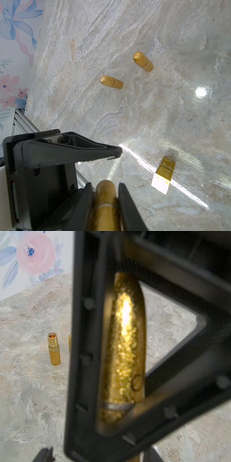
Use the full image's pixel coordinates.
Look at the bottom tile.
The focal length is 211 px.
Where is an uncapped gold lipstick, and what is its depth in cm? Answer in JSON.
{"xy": [53, 348], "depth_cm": 37.2}
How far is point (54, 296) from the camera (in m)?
0.588
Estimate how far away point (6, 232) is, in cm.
54.7
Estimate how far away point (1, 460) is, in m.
0.264
